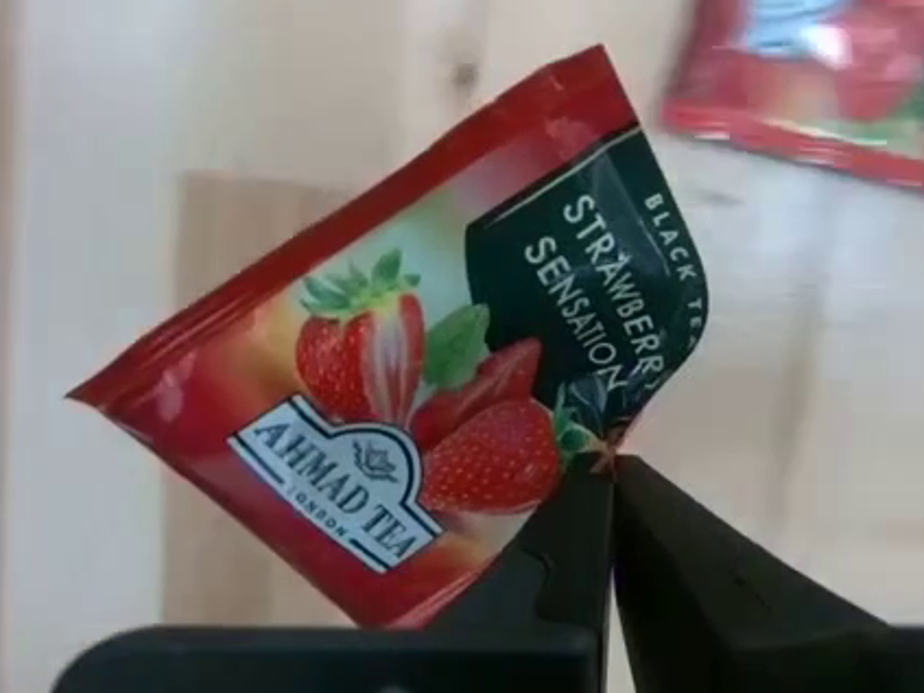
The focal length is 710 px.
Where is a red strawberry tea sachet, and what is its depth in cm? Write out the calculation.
Position in the image: (411, 460)
Edge pixels: (231, 514), (679, 212)
Apparent size = √((679 − 231)² + (514 − 212)²) = 540 px
Actual size ≈ 7.3 cm
Distance = focal length × actual size ÷ apparent size = 710 × 7.3 ÷ 540 = 9.6 cm
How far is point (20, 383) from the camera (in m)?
0.147
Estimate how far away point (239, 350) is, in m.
0.089
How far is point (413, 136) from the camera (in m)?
0.137
